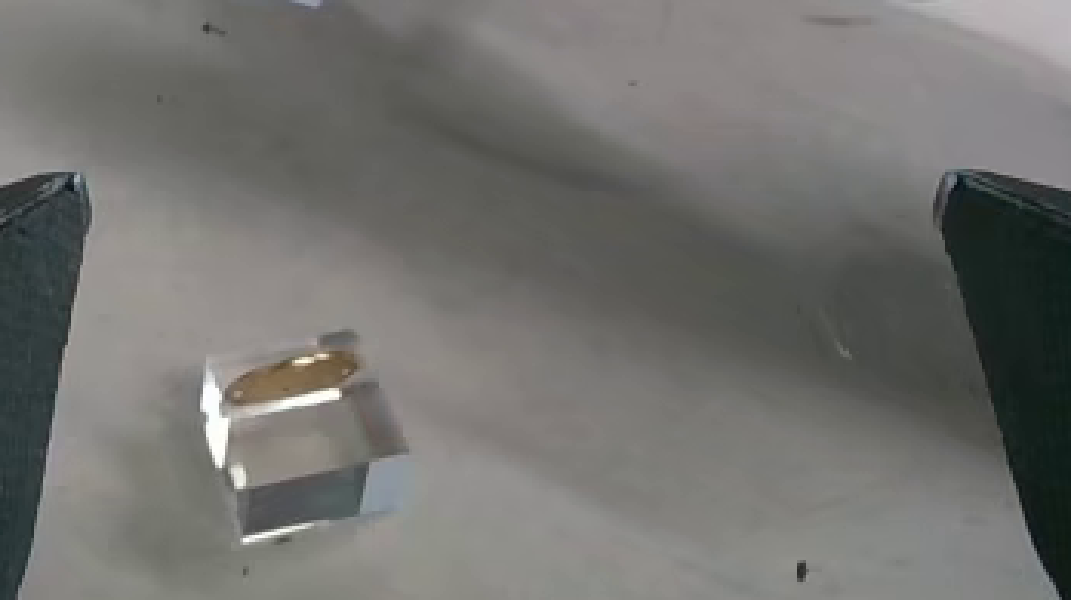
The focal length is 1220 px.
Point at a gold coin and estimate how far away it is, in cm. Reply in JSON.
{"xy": [303, 373], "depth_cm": 21.5}
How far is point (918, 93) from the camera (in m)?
0.335
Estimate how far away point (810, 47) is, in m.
0.343
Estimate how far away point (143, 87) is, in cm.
28.2
